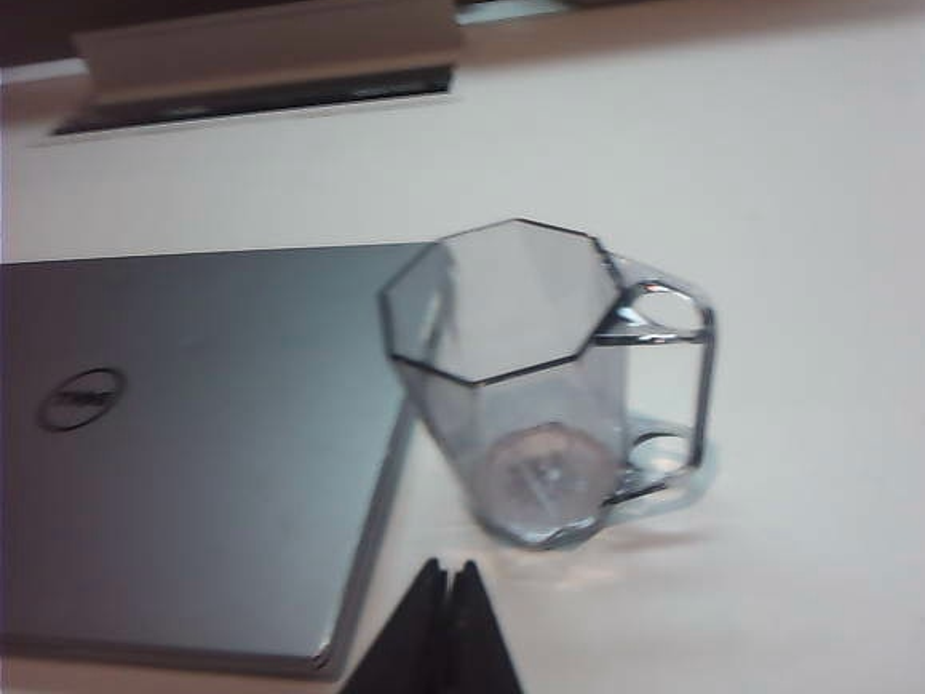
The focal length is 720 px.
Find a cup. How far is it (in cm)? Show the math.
Pixel: (513, 319)
Edges: (488, 225), (640, 494)
Apparent size = √((640 − 488)² + (494 − 225)²) = 309 px
Physical size ≈ 12.3 cm
Distance from the camera = focal length × physical size ÷ apparent size = 720 × 12.3 ÷ 309 = 28.7 cm
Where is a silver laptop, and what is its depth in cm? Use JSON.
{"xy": [203, 434], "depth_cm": 32.0}
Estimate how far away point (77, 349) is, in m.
0.378
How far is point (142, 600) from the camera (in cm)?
26.4
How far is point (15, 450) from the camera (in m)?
0.330
